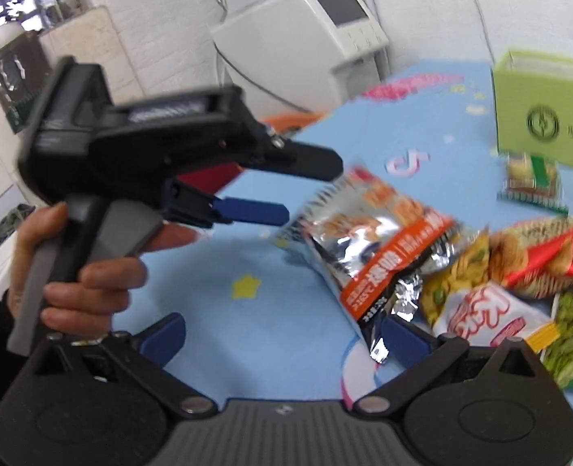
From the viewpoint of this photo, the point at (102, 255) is fourteen centimetres away.
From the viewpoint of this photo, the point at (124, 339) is eight centimetres away.
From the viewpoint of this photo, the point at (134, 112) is eleven centimetres away.
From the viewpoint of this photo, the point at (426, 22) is fifty-eight centimetres away.
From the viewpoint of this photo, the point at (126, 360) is seven centimetres away.
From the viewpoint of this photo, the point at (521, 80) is eighteen centimetres away.
